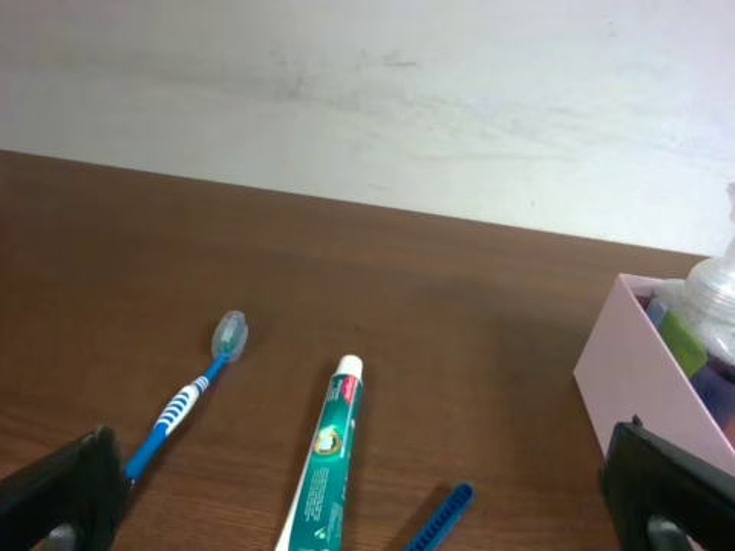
distance from camera to the spot at column 65, row 121: 61.6 cm
camera range to the spot at column 238, row 49: 55.2 cm
camera-nearest of the spot at column 184, row 479 and the spot at column 26, row 92: The spot at column 184, row 479
more remote of the spot at column 411, row 190 and the spot at column 403, row 381: The spot at column 411, row 190
range to the spot at column 40, row 159: 62.8 cm
